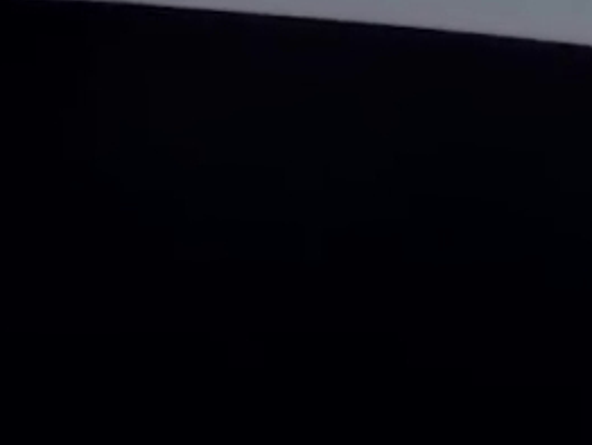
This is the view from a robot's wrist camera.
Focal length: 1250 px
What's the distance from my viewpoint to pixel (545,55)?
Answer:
About 79.6 cm
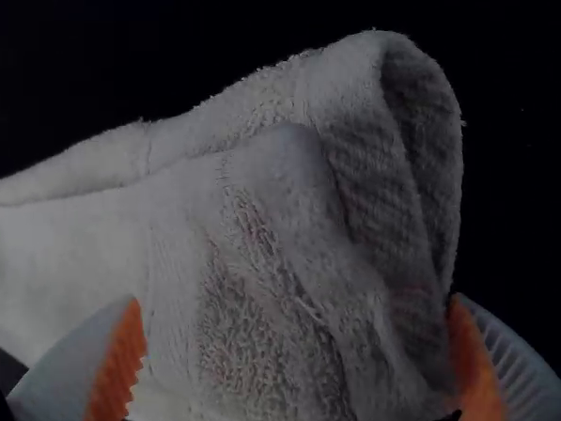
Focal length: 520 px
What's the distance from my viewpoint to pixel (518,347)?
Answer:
About 10.9 cm
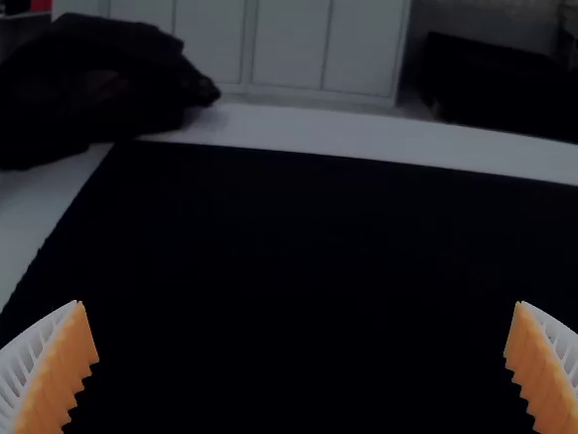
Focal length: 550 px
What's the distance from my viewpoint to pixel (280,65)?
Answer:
About 343.1 cm
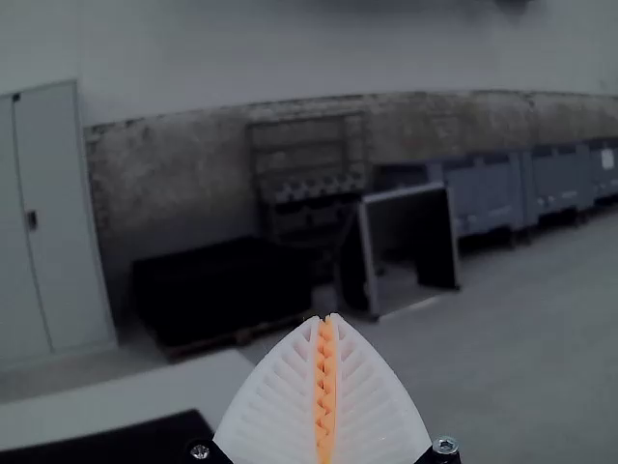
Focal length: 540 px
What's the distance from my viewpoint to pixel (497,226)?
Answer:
About 473.2 cm
